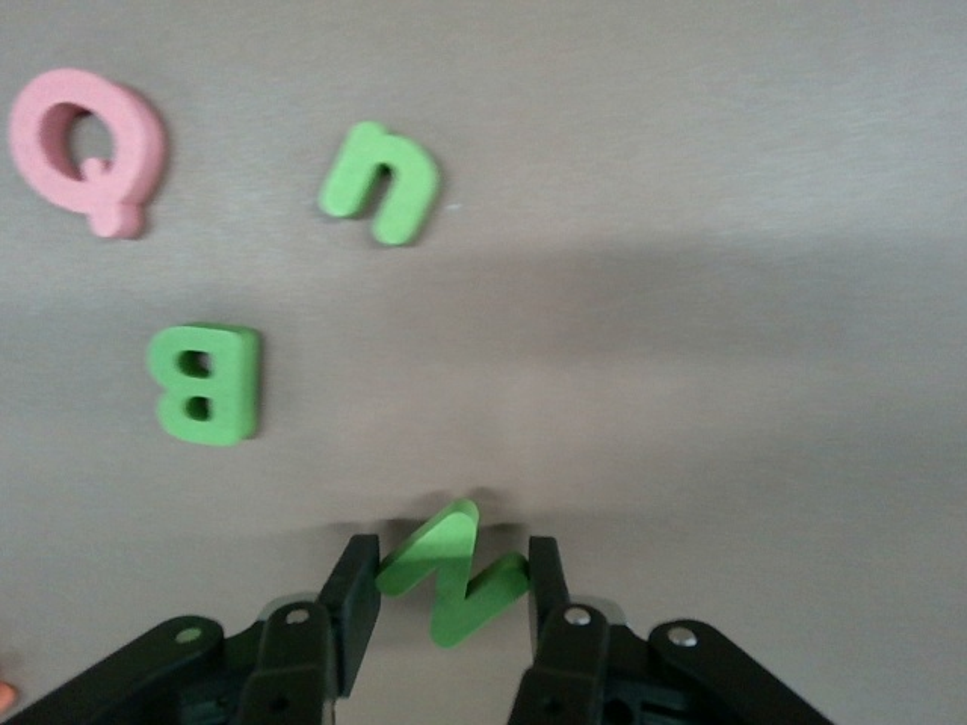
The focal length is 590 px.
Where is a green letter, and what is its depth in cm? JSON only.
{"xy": [203, 363], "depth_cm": 15.7}
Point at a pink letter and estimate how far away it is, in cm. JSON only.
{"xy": [112, 189], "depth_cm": 14.2}
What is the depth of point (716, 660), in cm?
10.2
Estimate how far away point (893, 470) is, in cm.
16.4
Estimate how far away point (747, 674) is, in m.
0.098
